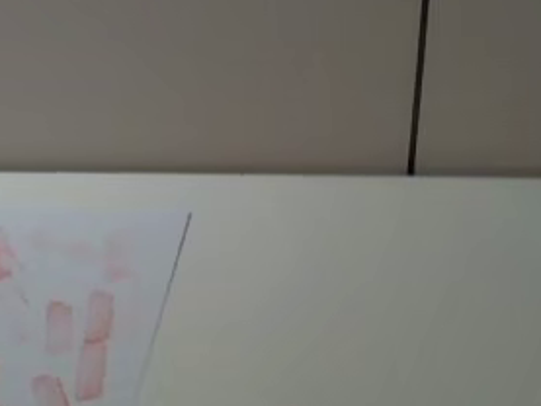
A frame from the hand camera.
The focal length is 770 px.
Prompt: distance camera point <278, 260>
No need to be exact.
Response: Roughly 409 mm.

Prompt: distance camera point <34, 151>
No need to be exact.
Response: Roughly 497 mm.

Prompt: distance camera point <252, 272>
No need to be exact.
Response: Roughly 401 mm.

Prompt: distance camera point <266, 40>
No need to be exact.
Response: Roughly 442 mm.

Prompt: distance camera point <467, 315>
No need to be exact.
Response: Roughly 372 mm.

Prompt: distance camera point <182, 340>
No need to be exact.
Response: Roughly 363 mm.

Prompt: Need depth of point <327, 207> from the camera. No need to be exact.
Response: Maybe 447 mm.

